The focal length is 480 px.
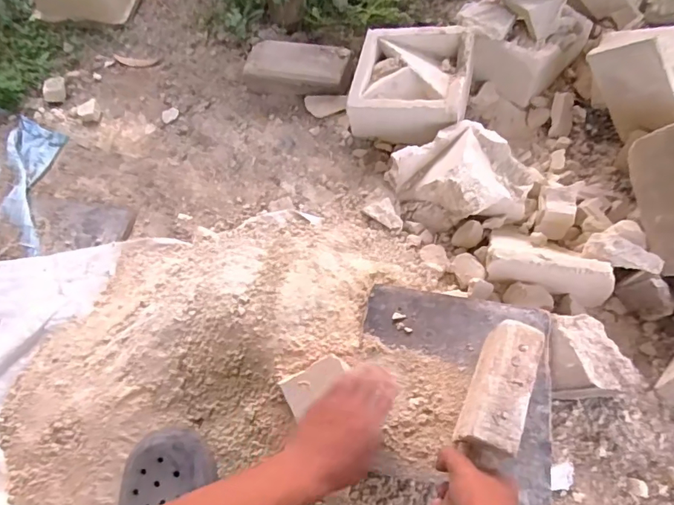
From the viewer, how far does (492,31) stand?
85.0cm

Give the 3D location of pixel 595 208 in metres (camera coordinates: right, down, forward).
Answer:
(0.408, -0.070, 0.764)

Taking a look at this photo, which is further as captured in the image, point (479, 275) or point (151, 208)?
point (151, 208)

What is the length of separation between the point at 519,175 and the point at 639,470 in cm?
43.7

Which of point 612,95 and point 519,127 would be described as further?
point 519,127

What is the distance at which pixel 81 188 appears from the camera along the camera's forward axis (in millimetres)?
925

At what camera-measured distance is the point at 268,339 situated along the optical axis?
616mm

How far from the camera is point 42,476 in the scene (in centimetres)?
63.9

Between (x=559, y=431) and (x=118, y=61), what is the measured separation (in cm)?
115.1

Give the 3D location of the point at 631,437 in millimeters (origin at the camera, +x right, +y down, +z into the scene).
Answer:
(391, 245, 641)

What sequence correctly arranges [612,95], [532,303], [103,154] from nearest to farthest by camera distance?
[532,303], [612,95], [103,154]

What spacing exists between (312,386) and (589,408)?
0.383m

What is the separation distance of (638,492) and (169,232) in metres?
0.799

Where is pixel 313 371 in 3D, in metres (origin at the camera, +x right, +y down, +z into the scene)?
(-0.029, 0.146, 0.594)

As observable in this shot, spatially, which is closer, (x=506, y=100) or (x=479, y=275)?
(x=479, y=275)

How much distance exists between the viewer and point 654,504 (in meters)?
0.594

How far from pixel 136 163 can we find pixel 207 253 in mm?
317

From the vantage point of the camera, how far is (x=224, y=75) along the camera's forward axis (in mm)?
1049

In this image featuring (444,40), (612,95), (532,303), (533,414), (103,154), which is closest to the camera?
(533,414)

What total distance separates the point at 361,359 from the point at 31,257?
599mm

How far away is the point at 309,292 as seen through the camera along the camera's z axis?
0.658m

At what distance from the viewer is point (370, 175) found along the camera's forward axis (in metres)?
0.879

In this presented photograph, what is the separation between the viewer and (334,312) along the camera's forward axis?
65.1cm
